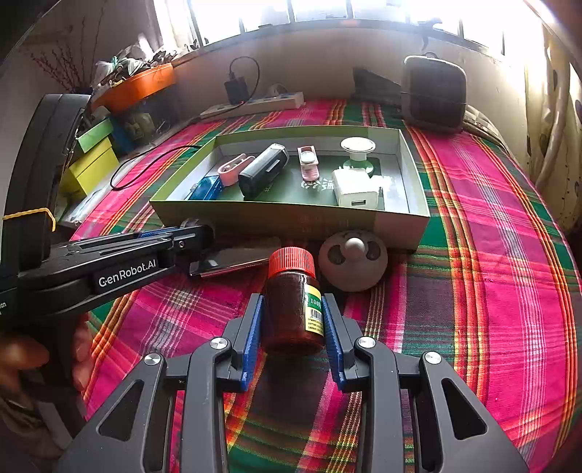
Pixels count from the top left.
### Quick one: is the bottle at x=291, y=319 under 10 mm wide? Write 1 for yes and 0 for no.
0

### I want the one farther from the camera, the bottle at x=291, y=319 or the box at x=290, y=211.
the box

